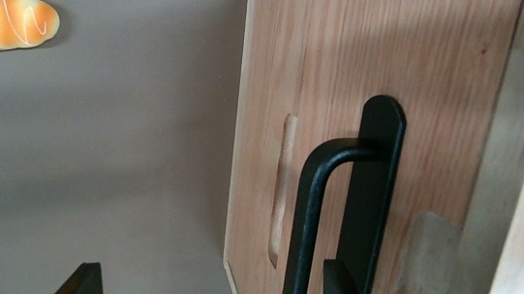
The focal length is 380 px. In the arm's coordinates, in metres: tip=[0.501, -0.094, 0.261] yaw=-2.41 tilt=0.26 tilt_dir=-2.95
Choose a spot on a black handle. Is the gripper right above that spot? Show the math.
Black handle: pixel (382, 172)
Spot straight below the gripper: (172, 110)
Error right in the picture ≈ 0.073 m
Error up in the picture ≈ 0.032 m (measured parallel to the ground, though from here the point appears below the landing spot)
Picture right, in the arm's axes = (cos(yaw), sin(yaw)) = (cos(-2.41), sin(-2.41)) = (-0.744, -0.668)
Picture up, in the arm's axes = (-sin(yaw), cos(yaw)) = (0.668, -0.744)
Move = error right × picture right + error up × picture up = 0.073 × (-0.744, -0.668) + 0.032 × (0.668, -0.744) = (-0.033, -0.073) m
Target = tip + move = (0.501, -0.094) + (-0.033, -0.073) = (0.468, -0.167) m
Length of the move = √((-0.033)² + (-0.073)²) = 0.080 m
Lined up (within 0.02 m)? 0.080 ≥ 0.02, so no
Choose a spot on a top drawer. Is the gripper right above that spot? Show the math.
Top drawer: pixel (429, 56)
Spot straight below the gripper: (172, 110)
Error right in the picture ≈ 0.082 m
Error up in the picture ≈ 0.082 m
Picture right, in the arm's axes = (cos(yaw), sin(yaw)) = (cos(-2.41), sin(-2.41)) = (-0.744, -0.668)
Picture up, in the arm's axes = (-sin(yaw), cos(yaw)) = (0.668, -0.744)
Move = error right × picture right + error up × picture up = 0.082 × (-0.744, -0.668) + 0.082 × (0.668, -0.744) = (-0.006, -0.116) m
Target = tip + move = (0.501, -0.094) + (-0.006, -0.116) = (0.495, -0.210) m
Length of the move = √((-0.006)² + (-0.116)²) = 0.116 m
Lined up (within 0.02 m)? 0.116 ≥ 0.02, so no
